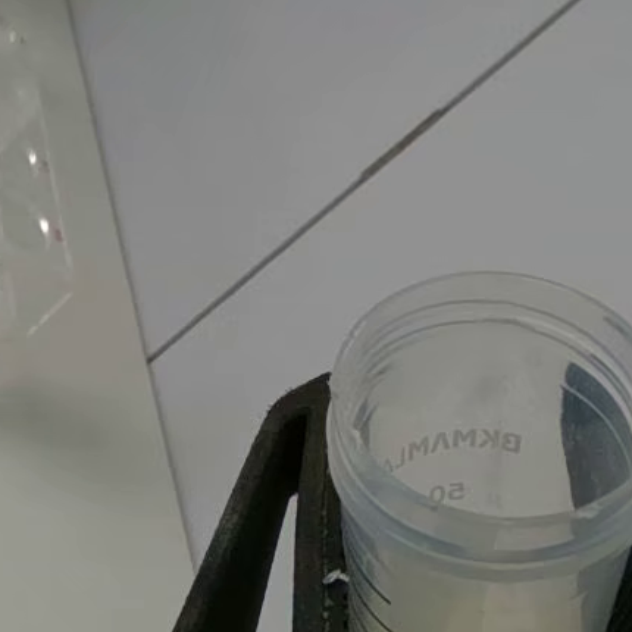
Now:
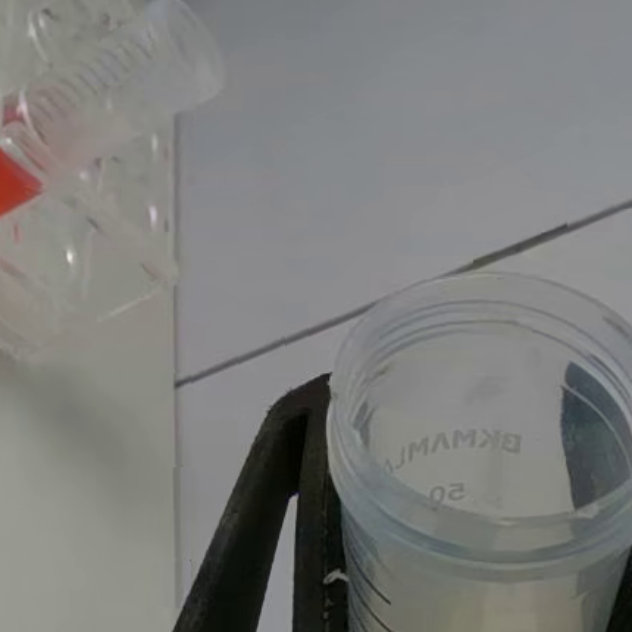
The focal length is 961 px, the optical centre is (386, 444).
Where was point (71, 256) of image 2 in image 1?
out of view
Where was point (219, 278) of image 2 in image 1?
[158, 252]
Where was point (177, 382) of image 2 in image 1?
[148, 357]
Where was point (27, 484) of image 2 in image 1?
[14, 495]
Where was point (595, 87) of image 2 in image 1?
out of view
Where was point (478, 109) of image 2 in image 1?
[339, 20]
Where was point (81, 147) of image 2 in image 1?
out of view
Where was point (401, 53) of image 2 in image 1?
out of view
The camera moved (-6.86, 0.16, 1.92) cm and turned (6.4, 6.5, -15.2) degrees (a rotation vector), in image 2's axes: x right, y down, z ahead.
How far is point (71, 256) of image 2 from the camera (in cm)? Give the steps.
Match in image 1: out of view, so can't triangulate
Depth ≈ 34.3 cm
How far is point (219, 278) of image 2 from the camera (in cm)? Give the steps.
Match in image 1: (158, 252)
Lens distortion: small
With the camera's turn undone = (158, 252) rotated by (-6.4, -6.5, 15.2) degrees = (92, 289)
Parallax in x = 92 - 219 = -127 px
Pixels from centre = 92 - 386 = -294 px
Depth = (focal length * move right - pixels from centre * move ahead) / parallax = (961 * (-6.86) - (-294) * 1.92) / (-127) = (-6592.46 - (-564.48)) / (-127) = -6027.98 / (-127) = 47.5 cm
